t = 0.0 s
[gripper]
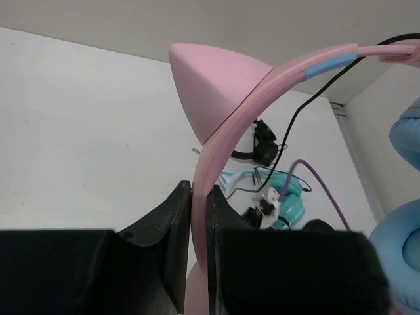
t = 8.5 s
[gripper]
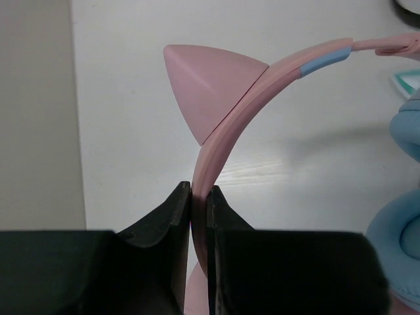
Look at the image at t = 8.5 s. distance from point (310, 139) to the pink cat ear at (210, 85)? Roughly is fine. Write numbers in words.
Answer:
three hundred twenty millimetres
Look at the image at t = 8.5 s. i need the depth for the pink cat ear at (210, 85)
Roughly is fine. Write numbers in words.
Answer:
one hundred thirteen millimetres
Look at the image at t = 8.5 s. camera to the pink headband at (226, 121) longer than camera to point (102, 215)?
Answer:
no
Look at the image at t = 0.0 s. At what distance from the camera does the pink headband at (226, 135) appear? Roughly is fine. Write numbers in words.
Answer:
one hundred thirteen millimetres
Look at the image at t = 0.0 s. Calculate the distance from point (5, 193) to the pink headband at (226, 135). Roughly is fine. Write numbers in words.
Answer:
five hundred thirty-eight millimetres
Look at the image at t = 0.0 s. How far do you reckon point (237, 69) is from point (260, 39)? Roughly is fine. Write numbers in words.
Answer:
seven hundred three millimetres
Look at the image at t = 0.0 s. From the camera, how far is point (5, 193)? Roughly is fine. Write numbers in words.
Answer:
four hundred seventy-seven millimetres
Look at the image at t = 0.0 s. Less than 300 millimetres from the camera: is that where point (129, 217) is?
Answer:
no
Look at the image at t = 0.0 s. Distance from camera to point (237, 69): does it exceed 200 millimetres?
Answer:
no
